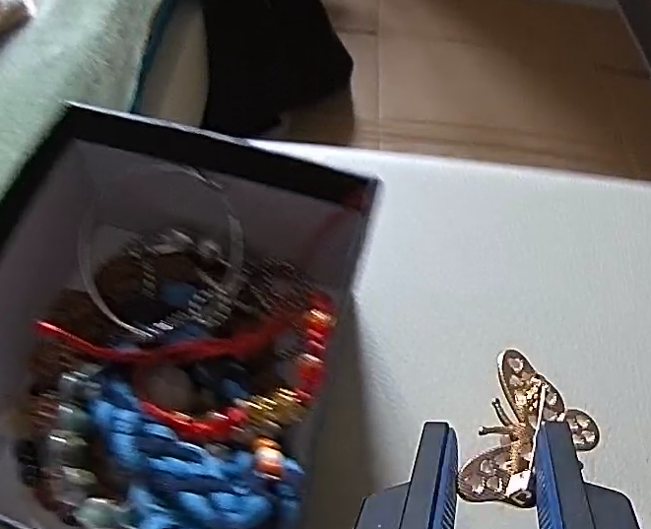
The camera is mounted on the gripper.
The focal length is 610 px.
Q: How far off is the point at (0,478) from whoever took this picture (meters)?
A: 0.160
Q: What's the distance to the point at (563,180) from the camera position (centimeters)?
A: 24.8
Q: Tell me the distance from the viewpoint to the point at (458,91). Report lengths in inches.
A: 37.0
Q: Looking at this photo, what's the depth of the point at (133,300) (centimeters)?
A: 17.8
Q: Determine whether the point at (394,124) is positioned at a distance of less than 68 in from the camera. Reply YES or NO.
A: YES
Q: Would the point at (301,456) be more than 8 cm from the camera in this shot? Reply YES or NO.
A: YES
